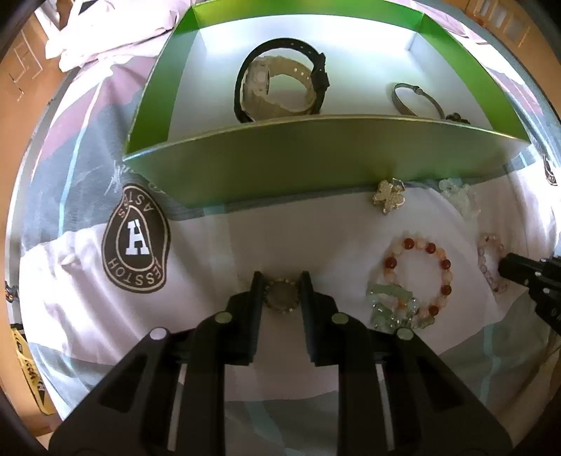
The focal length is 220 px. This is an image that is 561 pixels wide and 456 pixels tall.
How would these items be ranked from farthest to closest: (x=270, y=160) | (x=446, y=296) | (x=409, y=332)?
(x=446, y=296) > (x=270, y=160) > (x=409, y=332)

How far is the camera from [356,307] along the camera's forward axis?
12.0 cm

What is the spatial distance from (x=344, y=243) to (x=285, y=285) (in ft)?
0.15

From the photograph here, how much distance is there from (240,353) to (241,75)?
15.4 cm

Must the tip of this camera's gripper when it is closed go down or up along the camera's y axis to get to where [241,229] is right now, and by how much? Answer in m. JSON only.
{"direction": "up", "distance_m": 0.031}

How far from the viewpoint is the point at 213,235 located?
135 millimetres

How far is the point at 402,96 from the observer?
160mm

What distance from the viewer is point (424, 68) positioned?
0.562 ft

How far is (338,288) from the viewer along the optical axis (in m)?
0.12

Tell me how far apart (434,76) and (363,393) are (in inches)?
12.04

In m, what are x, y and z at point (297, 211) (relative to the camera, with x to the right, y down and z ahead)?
(0.011, -0.007, 0.137)

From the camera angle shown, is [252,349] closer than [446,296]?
Yes

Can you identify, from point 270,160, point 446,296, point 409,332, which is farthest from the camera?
point 446,296

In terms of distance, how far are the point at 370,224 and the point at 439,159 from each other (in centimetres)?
6.5

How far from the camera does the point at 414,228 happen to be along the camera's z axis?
13.1 centimetres

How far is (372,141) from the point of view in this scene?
8.5 cm

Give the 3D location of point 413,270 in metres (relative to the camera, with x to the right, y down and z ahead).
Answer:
(0.090, 0.032, 0.124)

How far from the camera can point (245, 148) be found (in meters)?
0.08

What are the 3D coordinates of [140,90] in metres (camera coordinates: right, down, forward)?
(-0.161, -0.153, 0.175)

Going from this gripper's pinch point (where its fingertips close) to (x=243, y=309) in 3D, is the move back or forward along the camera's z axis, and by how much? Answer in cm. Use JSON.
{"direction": "back", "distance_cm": 4.4}

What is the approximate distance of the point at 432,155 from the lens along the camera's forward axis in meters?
0.10

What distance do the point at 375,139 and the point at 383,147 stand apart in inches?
0.44

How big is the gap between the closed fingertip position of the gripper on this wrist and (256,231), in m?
0.03

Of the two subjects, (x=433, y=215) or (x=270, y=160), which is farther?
(x=433, y=215)

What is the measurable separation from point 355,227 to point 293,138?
7.7 cm

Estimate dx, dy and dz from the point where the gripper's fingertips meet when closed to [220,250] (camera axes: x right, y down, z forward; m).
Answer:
(-0.038, -0.018, 0.002)
